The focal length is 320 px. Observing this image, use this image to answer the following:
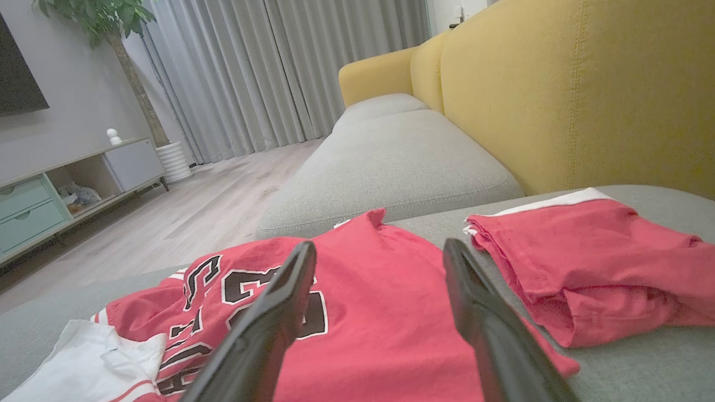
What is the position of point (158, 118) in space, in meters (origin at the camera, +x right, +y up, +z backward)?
(-2.037, 0.843, -3.385)

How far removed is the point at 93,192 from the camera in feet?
7.83

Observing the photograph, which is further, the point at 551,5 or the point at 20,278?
the point at 20,278

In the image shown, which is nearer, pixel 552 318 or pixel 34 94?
pixel 552 318

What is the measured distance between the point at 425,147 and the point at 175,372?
697 millimetres

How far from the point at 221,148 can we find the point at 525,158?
12.473ft

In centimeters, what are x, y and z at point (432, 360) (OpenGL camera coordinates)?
(4.6, -9.9, -18.5)

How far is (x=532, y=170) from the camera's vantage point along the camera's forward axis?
61.8 centimetres

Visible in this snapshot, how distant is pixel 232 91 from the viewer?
364.1 centimetres

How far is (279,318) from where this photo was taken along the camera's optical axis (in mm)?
75

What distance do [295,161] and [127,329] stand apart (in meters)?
2.60

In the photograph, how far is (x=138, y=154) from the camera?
8.671 ft

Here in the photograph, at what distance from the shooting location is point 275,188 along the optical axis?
2.17m

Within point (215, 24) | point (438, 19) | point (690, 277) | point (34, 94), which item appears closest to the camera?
point (690, 277)

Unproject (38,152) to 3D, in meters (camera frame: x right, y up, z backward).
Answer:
(-2.188, 0.330, -2.219)

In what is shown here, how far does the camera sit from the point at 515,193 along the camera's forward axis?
57.9 centimetres

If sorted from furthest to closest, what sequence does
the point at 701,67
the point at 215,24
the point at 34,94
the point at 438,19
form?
1. the point at 215,24
2. the point at 438,19
3. the point at 34,94
4. the point at 701,67

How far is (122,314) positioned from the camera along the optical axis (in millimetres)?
297

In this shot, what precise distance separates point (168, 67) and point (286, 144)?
1.45 metres

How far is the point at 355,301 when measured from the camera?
25.9cm

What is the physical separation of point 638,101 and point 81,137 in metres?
3.36

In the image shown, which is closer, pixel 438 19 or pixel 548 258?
pixel 548 258

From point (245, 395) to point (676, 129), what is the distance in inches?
26.84
